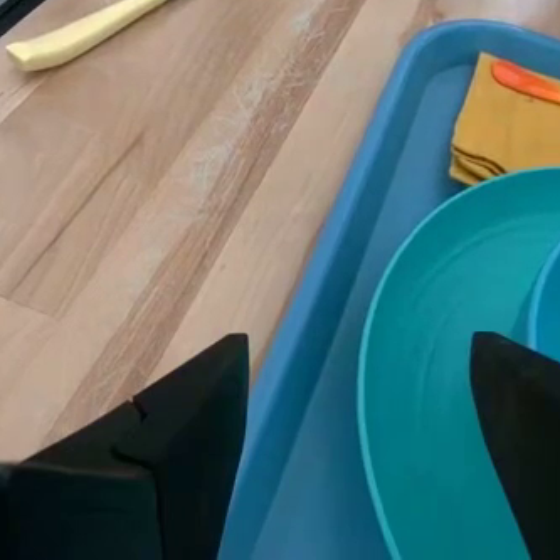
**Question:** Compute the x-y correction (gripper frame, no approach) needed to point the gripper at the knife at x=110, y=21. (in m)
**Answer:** 0.127 m to the left; 0.076 m up.

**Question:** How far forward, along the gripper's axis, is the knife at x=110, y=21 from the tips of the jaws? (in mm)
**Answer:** 260 mm.

